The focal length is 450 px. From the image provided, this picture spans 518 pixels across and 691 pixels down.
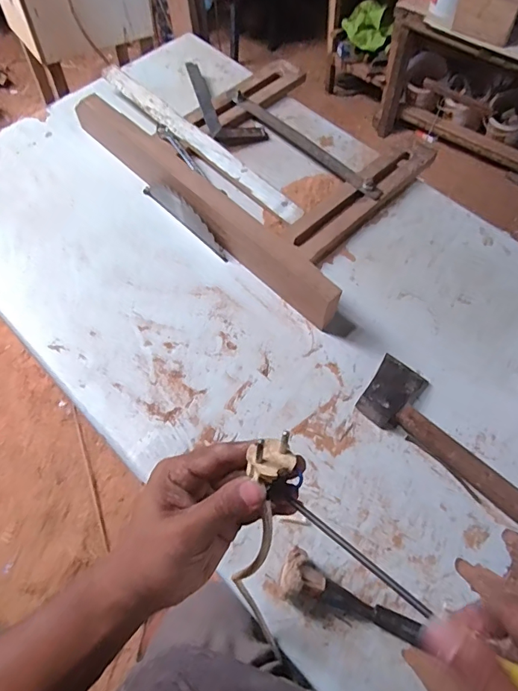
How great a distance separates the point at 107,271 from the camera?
0.770 meters

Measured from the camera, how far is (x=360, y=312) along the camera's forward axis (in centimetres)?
74.2

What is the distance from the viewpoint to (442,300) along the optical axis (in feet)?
2.475

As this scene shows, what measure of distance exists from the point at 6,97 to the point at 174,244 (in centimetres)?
212.2

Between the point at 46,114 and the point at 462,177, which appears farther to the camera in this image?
the point at 462,177

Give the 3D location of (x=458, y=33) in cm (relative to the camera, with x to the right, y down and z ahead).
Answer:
(69.1, -108.1, 156.9)

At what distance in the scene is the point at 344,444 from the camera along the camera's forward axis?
65.0 centimetres

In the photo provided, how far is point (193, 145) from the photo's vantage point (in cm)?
86.4

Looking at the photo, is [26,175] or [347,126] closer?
[26,175]

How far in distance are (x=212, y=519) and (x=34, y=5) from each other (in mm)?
1775

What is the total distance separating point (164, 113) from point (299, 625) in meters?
0.886

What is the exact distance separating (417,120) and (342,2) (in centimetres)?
57.2

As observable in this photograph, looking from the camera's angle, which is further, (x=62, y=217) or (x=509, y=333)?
(x=62, y=217)

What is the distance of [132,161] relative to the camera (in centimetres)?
80.5

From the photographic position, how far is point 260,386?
688 mm

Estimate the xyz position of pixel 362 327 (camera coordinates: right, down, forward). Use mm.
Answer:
(168, -29, 729)

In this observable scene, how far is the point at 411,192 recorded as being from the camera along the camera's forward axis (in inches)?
33.14

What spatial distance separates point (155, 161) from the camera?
2.579 feet

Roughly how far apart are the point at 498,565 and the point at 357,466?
21.1 cm

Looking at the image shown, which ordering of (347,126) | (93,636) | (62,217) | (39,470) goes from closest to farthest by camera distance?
(93,636), (62,217), (39,470), (347,126)

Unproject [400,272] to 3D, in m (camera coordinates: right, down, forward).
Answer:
(0.243, -0.126, 0.778)

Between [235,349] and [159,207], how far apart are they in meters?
0.321

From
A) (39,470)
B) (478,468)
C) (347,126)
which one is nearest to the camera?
(478,468)
